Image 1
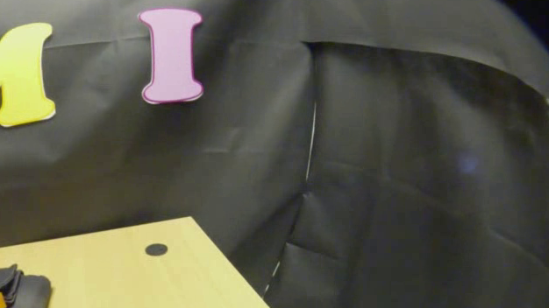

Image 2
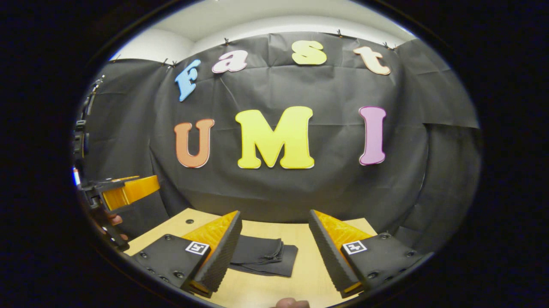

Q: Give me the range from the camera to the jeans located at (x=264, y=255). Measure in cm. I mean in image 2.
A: That's 36.2 cm.
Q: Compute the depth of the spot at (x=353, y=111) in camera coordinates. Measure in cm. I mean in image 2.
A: Maybe 48.8 cm.
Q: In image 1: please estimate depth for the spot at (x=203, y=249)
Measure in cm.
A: 57.7 cm, roughly.
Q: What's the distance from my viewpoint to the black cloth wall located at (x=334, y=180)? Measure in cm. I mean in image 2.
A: It's about 53.7 cm away.
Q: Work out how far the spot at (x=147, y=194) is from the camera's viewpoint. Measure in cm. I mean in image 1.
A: The depth is 65.9 cm.
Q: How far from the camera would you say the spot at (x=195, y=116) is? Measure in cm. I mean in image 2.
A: The depth is 64.6 cm.
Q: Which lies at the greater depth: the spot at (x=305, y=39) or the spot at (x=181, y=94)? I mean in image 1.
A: the spot at (x=305, y=39)
